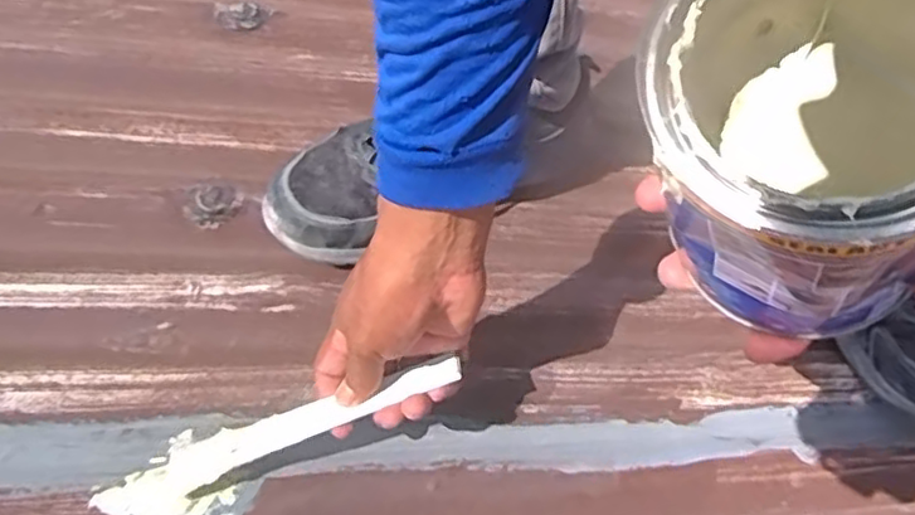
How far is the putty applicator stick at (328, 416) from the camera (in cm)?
45.2
